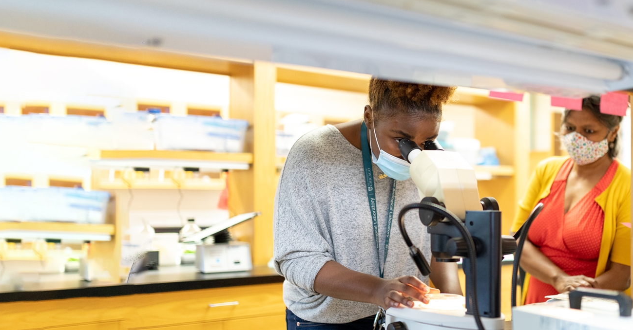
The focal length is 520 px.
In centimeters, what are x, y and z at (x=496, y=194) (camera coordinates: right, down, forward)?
(144, 24, 418)

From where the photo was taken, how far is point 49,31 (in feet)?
1.71

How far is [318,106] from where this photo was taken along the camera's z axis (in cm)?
393

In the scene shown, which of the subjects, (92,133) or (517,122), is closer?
(92,133)

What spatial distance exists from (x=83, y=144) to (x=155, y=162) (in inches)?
14.6

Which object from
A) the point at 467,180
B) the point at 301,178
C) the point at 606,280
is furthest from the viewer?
the point at 606,280

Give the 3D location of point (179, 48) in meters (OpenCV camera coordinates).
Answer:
(-0.15, -0.13, 0.58)

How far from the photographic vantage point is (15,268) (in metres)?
2.62

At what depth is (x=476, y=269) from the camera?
89cm

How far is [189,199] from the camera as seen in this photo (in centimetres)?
338

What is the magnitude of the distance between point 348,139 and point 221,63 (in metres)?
1.79

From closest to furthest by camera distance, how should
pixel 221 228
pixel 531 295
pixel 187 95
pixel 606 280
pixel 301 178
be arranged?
pixel 301 178
pixel 606 280
pixel 531 295
pixel 221 228
pixel 187 95

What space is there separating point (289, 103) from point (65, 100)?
1488 mm

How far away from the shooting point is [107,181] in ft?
10.00

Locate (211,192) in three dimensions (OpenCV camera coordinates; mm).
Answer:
(-683, 183, 3417)

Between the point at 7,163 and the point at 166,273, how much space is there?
966 mm

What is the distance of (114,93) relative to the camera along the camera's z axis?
10.1 feet

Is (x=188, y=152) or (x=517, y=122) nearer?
(x=188, y=152)

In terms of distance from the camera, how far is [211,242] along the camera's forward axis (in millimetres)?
2890

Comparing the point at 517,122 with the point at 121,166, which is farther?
the point at 517,122

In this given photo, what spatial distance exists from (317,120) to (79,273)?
1.95 m

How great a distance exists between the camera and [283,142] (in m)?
3.30

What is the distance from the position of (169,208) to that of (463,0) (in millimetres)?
2973
